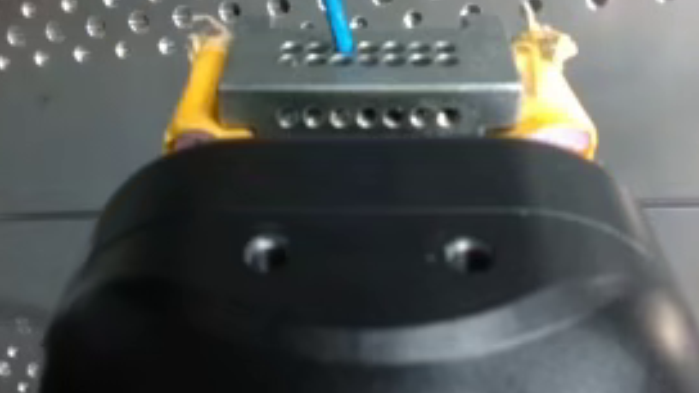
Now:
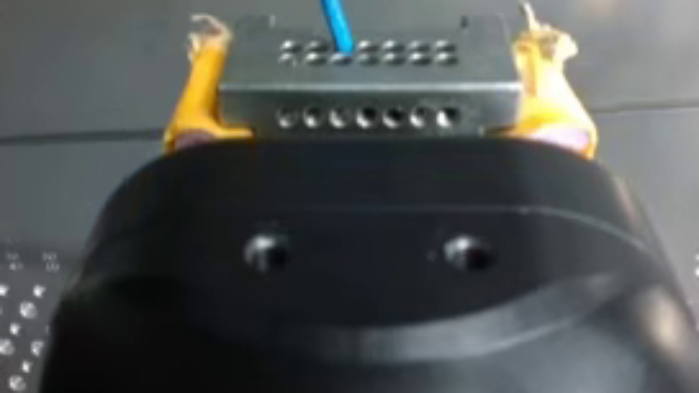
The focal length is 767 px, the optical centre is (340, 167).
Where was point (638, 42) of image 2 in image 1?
[642, 147]
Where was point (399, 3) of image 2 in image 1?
hidden
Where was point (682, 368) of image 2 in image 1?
on the gripper
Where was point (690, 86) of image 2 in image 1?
[689, 187]
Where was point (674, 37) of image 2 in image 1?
[675, 144]
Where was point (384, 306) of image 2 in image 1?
on the gripper
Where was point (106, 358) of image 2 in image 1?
on the gripper
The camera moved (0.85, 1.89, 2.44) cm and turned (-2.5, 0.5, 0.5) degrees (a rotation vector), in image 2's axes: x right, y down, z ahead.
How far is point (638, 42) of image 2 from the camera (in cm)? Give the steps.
Same point in image 1: (642, 147)
Lens distortion: small
Corrected for the turn = (642, 147) rotated by (2.5, -0.5, -0.5) degrees = (635, 111)
Shift in y = 111 - 42 = 69 px
Pixels from centre = 111 - 167 = -56 px
Depth = (focal length × move down - pixels from centre × move ahead) / shift = (767 × 1.89 - (-56) × 2.44) / 69 = (1449.63 - (-136.64)) / 69 = 1586.27 / 69 = 23.0 cm
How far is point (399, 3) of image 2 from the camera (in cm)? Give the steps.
Same point in image 1: hidden, so can't triangulate
Estimated depth ≈ 25.0 cm
